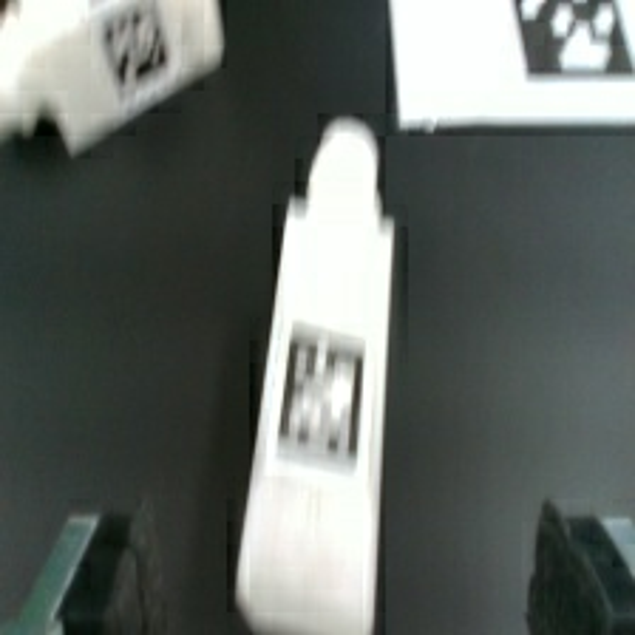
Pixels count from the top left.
The camera's distance to pixel column 109, row 253 comes out to 161 millimetres.
From the lens, the tagged white leg at pixel column 333, row 369 is about 116 millimetres away.
Pixel column 279, row 80 lies at roughly 184 millimetres from the camera.
In the real scene, pixel column 605, row 324 and the tagged white leg at pixel column 333, row 369 are separated by 100 millimetres, point to point.
From the viewpoint of this photo, pixel column 605, row 548 is 71 millimetres away.
Pixel column 109, row 253 and pixel column 296, row 111 are 76 millimetres apart.
From pixel column 279, row 80 to pixel column 491, row 89 it is 86 millimetres.
The segment joining pixel column 605, row 548 and pixel column 214, row 114 has a length of 154 millimetres.
